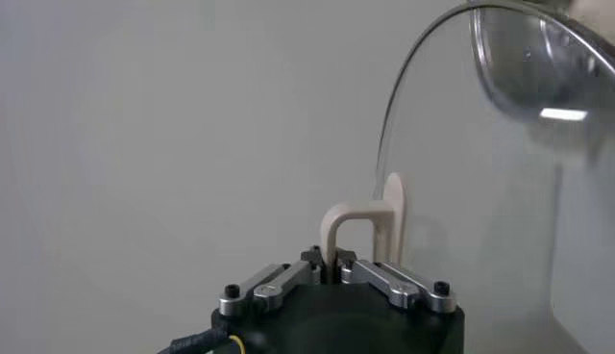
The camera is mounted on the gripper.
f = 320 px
- farthest of point <298, 102> and point <119, 290>: point <119, 290>
- measured depth of point <90, 68>: 63.3cm
- distance camera to point <43, 39>: 62.7cm
- depth at point <305, 39>: 56.5cm
